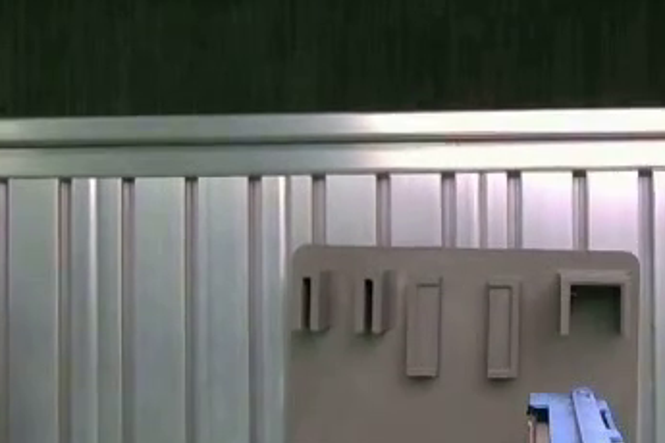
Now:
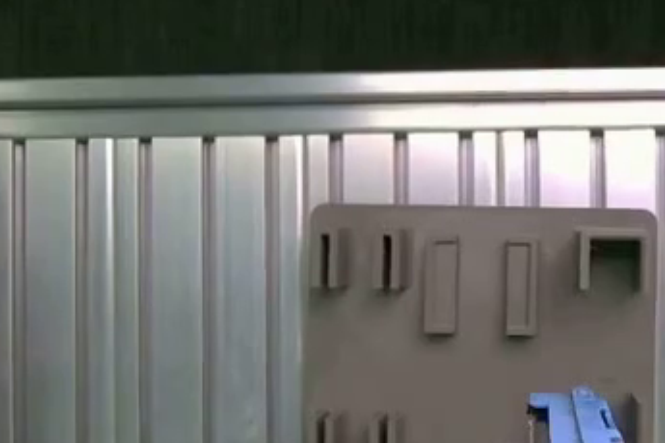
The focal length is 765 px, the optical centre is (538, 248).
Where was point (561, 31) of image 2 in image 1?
[555, 46]
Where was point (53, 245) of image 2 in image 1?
[35, 286]
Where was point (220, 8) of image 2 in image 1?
[214, 23]
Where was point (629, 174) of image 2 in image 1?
[612, 216]
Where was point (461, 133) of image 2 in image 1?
[444, 175]
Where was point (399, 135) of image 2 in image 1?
[382, 176]
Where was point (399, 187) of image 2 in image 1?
[382, 229]
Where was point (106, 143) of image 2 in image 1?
[90, 183]
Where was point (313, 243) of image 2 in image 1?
[295, 286]
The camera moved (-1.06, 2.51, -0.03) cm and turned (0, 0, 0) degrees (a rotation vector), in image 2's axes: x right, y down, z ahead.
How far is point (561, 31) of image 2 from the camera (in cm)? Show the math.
Match in image 1: (555, 46)
Lens distortion: small
Without the rotation = (555, 46) rotated by (0, 0, 0) degrees = (555, 46)
Parallax in y = 46 - 31 = 15 px
Pixels from centre = 46 - 248 = -202 px
Depth = (focal length × move down - pixels from centre × move ahead) / parallax = (765 × 2.51 - (-202) × (-0.03)) / 15 = (1920.15 - 6.06) / 15 = 1914.09 / 15 = 127.6 cm
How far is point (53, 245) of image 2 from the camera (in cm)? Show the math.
Match in image 1: (35, 286)
Lens distortion: too large to triangulate
Depth ≈ 46.5 cm
